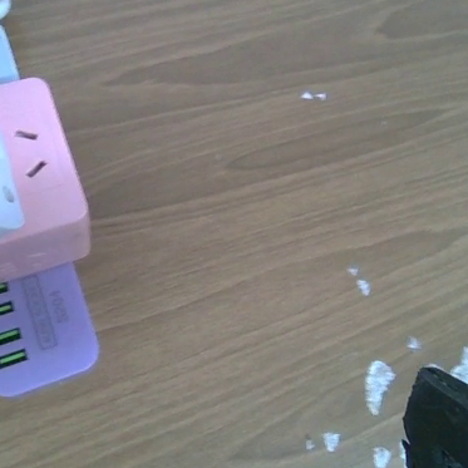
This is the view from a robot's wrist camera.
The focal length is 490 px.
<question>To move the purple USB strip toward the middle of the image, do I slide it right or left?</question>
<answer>right</answer>
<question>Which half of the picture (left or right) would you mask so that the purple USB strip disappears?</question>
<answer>left</answer>
